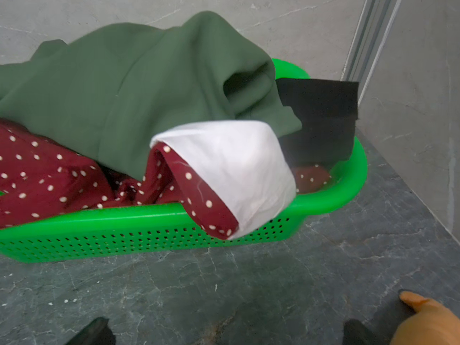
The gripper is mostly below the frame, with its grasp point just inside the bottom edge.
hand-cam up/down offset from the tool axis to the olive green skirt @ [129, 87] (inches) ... up: 3.0
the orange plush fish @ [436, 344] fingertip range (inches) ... 6.1
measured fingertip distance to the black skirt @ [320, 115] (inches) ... 7.0
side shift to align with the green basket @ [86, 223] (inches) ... left: 3.7
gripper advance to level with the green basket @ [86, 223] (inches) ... 2.6
